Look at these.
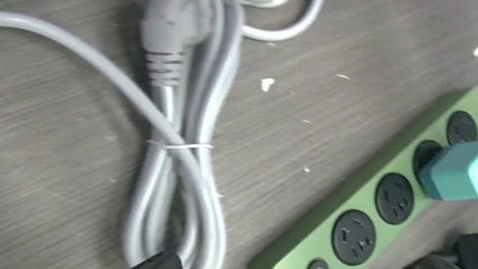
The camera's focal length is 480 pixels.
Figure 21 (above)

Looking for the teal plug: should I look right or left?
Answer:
Right.
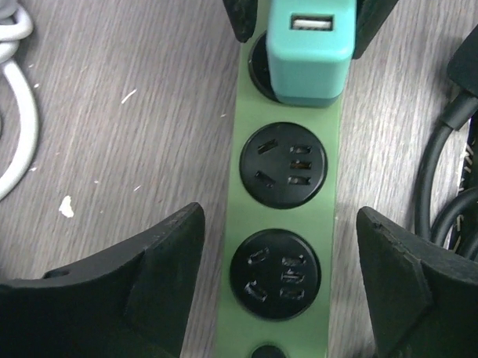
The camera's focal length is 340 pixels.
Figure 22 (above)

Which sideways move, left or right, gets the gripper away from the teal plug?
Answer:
Left.
